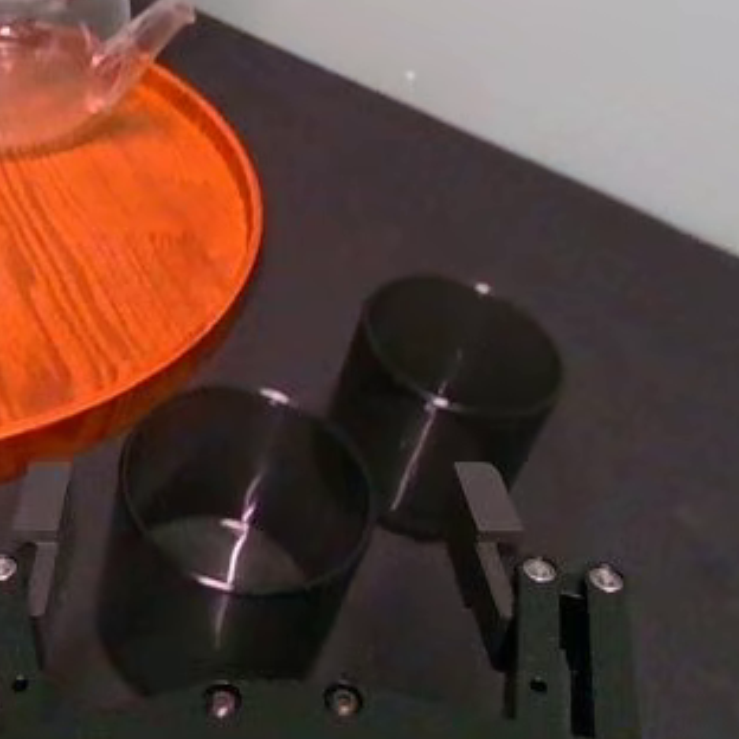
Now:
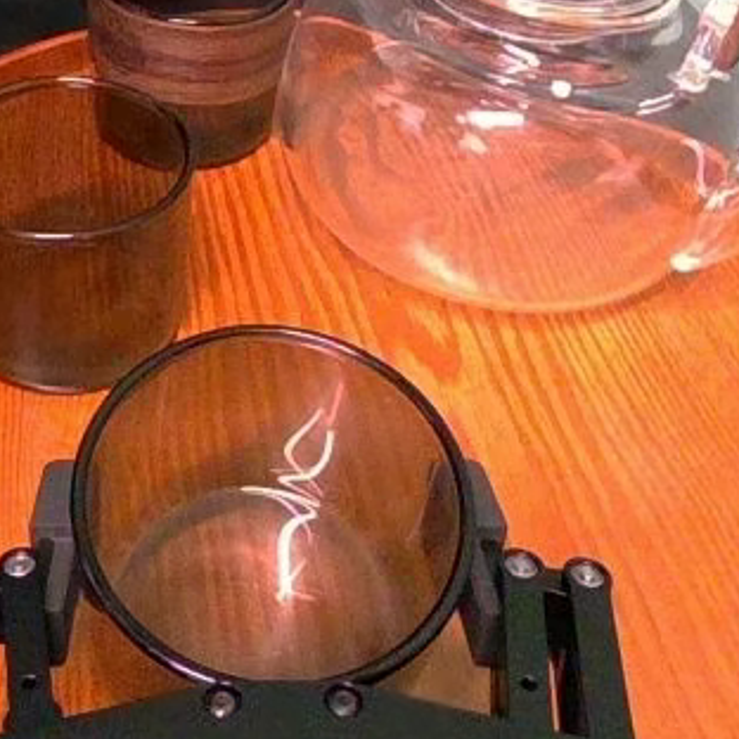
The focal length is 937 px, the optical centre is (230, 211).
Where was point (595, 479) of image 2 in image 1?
[43, 228]
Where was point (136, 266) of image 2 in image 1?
out of view
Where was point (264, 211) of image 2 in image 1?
out of view
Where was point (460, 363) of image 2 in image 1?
out of view
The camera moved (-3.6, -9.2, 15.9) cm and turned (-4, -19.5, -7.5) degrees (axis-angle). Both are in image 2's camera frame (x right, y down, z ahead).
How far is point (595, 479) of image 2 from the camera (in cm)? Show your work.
Same point in image 1: (43, 228)
Lens distortion: small
With the camera's turn undone = (43, 228) rotated by (4, 19.5, 7.5) degrees = (368, 159)
Disparity in y = 159 - 479 = -320 px
Pixels from centre = 159 - 211 = -52 px
Depth = (focal length × move down - pixels from centre × move ahead) / disparity = (937 × (-9.2) - (-52) × 15.9) / (-320) = (-8620.4 - (-826.8)) / (-320) = -7793.6 / (-320) = 24.4 cm
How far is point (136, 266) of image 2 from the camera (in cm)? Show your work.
Same point in image 1: out of view, so can't triangulate
Depth by eye ≈ 22.7 cm
